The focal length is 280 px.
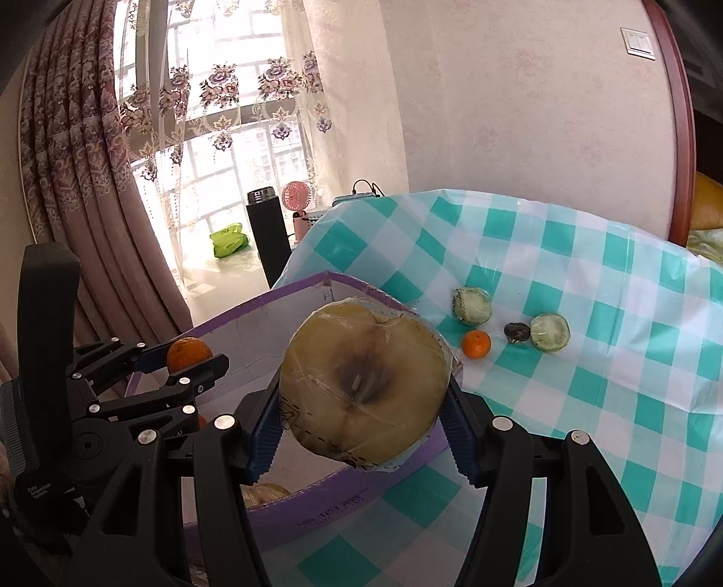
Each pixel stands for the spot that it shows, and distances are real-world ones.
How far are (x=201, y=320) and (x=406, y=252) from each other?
1.417 feet

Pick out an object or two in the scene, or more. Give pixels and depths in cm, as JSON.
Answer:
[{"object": "dark fruit", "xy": [517, 333], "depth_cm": 34.7}, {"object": "green-checked tablecloth", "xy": [587, 361], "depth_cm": 29.3}]

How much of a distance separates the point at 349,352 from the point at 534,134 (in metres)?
0.87

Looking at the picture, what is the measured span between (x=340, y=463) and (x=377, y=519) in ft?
0.25

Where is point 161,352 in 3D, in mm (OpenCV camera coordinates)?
(-149, 39, 164)

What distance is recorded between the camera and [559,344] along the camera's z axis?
310mm

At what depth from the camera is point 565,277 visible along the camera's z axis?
1.150 ft

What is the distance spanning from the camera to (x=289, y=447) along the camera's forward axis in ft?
0.92

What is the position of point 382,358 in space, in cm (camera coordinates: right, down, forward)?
(0.6, 2.0, 9.5)

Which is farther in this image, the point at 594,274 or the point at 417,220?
the point at 417,220

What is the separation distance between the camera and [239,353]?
1.175 ft

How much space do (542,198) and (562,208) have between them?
40.9 centimetres

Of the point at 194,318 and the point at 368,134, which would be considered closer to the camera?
the point at 194,318

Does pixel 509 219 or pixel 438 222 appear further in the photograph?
pixel 438 222

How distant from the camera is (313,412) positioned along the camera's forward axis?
0.286 ft

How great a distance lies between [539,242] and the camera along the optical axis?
0.39m

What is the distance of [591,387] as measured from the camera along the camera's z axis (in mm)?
261

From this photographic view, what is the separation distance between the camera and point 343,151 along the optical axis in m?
0.97
